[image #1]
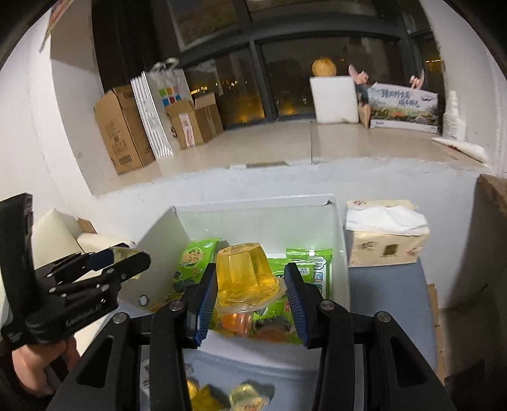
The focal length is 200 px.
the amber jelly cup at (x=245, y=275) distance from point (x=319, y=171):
325 millimeters.
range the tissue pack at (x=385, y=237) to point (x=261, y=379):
251 millimeters.
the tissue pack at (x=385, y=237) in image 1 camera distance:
227 millimeters.
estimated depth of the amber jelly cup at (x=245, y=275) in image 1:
101 millimeters.
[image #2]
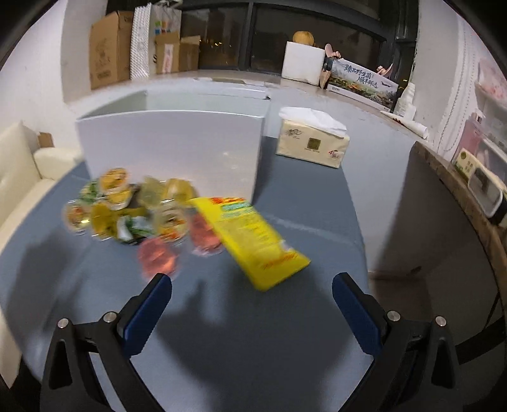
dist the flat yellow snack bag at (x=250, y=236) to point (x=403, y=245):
857 millimeters.
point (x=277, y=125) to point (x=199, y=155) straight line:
339 millimeters.
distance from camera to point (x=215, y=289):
171 millimeters.
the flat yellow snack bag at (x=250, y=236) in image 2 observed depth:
177 millimeters.
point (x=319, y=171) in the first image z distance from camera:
364 millimeters.
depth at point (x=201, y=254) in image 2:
196 millimeters.
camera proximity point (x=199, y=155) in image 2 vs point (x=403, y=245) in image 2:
Point (x=199, y=155) in image 2.
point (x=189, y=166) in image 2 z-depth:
217 millimeters.
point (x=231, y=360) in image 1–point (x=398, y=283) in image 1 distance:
272 millimeters.
